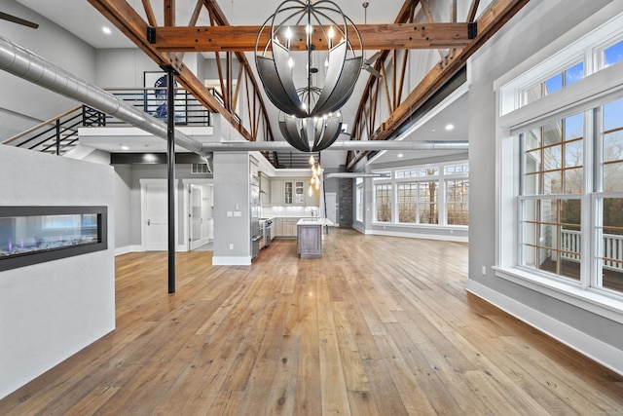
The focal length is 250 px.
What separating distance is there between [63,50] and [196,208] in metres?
5.07

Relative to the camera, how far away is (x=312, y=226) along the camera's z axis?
648 cm

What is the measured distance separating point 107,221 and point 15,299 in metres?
0.99

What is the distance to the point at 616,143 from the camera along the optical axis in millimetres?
2150

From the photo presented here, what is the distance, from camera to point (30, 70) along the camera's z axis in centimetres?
213

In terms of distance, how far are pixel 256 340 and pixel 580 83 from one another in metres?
3.73

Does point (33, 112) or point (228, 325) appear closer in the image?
point (228, 325)

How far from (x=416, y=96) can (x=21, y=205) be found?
5.37 m

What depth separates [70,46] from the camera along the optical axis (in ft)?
21.5

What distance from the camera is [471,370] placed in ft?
6.59

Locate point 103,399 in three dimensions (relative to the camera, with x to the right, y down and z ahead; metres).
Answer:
(-1.42, 1.31, 1.73)

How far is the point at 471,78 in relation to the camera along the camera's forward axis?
12.0 feet

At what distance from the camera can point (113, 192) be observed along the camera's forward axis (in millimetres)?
2730

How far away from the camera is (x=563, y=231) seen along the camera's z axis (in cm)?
268

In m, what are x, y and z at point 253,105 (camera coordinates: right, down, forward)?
(-1.73, -3.06, 7.57)

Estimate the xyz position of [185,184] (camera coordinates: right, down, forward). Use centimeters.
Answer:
(-365, -68, 732)

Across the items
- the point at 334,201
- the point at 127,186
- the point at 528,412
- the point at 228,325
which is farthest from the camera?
the point at 334,201

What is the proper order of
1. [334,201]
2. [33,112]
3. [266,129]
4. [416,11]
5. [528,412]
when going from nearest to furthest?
1. [528,412]
2. [416,11]
3. [33,112]
4. [266,129]
5. [334,201]

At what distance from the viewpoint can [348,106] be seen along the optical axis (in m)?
9.95

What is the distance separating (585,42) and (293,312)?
3869 mm

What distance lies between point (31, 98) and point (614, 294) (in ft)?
32.5

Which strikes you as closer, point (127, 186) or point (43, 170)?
point (43, 170)

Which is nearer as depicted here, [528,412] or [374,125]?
[528,412]
